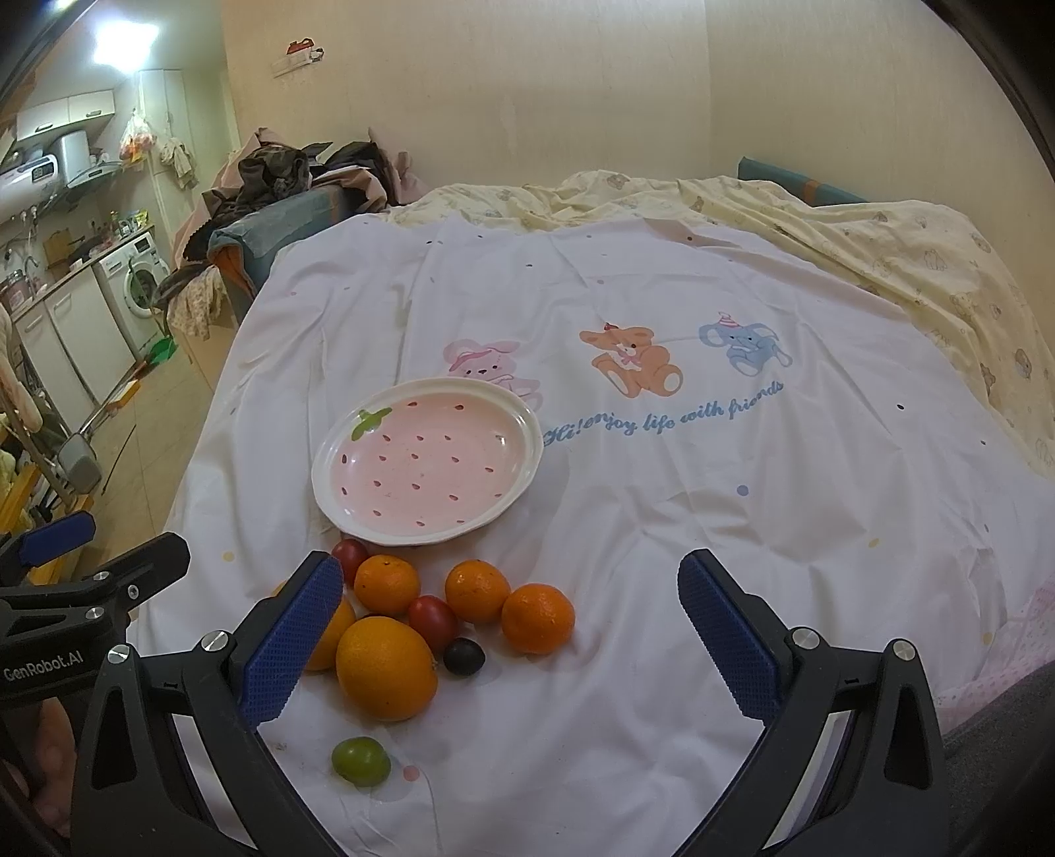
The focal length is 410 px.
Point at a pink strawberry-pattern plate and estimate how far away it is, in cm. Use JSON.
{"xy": [430, 459], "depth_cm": 36.2}
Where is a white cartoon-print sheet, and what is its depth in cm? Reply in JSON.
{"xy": [723, 397], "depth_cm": 37.6}
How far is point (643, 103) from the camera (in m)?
1.223
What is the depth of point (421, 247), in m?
0.732
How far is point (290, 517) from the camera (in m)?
0.299
